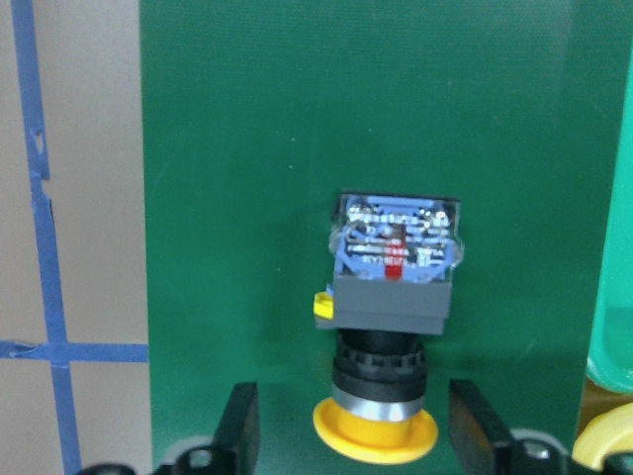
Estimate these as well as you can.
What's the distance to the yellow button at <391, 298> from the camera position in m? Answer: 0.136
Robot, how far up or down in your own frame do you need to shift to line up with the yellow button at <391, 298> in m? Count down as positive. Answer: -0.042
